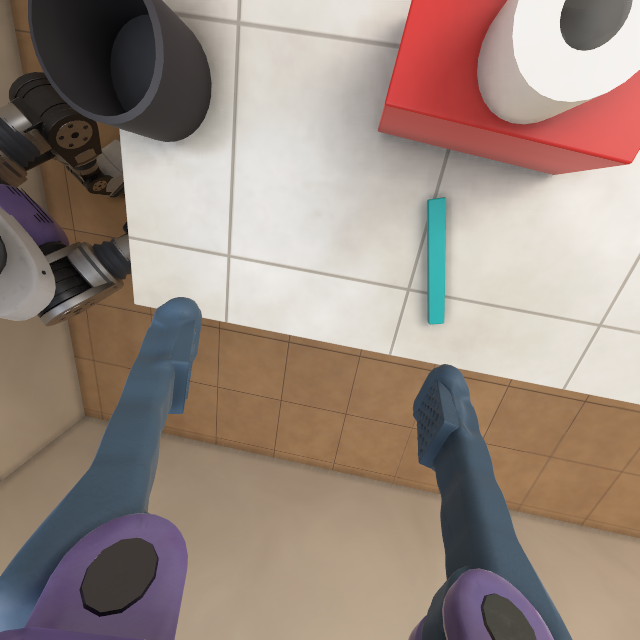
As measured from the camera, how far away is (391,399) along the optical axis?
1.275 metres

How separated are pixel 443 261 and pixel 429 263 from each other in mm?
15

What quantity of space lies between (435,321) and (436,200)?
13.4 cm

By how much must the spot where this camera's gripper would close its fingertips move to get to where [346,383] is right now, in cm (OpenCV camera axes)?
(11.6, 25.5, 113.8)

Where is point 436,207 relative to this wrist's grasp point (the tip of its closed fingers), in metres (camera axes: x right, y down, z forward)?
(0.122, -0.133, 0.171)

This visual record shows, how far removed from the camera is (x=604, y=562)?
125.7 centimetres

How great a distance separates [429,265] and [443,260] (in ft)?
0.050

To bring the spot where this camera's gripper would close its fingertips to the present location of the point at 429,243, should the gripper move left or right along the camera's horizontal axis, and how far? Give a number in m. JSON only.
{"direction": "right", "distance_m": 0.120}

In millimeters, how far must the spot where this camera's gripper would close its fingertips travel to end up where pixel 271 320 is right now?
260

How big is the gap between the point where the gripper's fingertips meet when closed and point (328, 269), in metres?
0.232

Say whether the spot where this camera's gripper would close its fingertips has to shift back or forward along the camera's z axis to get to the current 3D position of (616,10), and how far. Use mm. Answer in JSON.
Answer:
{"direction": "forward", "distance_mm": 19}

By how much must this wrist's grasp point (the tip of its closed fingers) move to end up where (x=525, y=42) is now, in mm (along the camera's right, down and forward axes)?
(110, -163, 21)

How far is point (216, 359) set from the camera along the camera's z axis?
1.307m

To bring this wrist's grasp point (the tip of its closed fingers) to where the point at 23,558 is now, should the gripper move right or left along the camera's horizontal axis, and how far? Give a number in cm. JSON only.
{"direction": "left", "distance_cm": 4.2}

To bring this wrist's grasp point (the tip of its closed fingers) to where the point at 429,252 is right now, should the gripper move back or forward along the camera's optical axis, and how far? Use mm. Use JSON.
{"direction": "forward", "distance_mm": 189}

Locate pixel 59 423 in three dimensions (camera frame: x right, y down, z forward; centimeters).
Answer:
(-121.8, 48.4, 138.7)

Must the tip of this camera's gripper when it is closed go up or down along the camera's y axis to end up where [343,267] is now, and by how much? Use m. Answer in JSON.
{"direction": "up", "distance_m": 0.079}

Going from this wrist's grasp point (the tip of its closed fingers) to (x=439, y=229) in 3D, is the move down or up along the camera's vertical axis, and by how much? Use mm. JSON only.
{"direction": "up", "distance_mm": 113}

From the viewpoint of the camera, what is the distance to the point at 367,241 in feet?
1.103

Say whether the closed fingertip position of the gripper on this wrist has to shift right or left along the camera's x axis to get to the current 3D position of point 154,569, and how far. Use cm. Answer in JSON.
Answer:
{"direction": "left", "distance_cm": 2.3}
